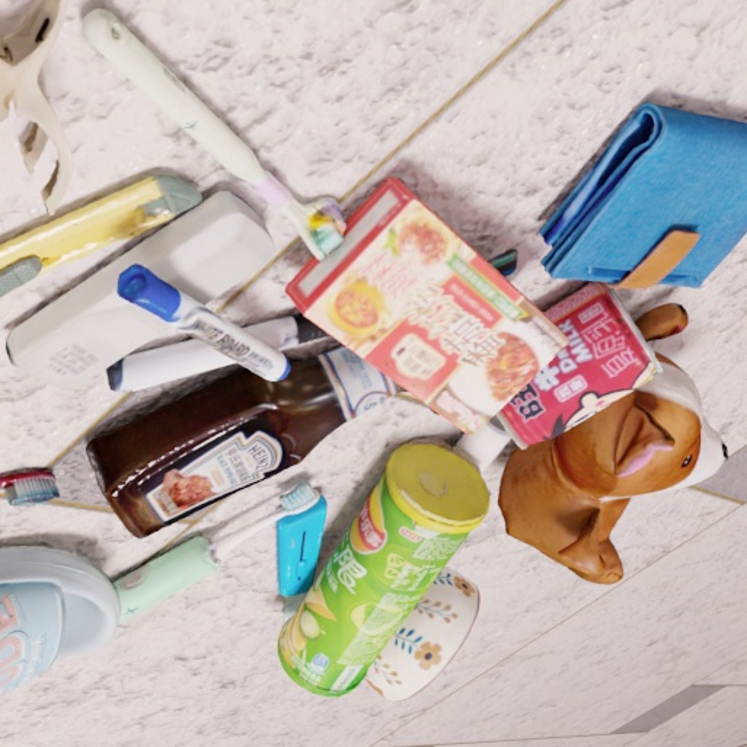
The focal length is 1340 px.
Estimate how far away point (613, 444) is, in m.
0.805
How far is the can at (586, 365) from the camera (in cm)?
78.2
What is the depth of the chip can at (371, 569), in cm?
92.0
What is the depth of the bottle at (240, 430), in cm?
72.1
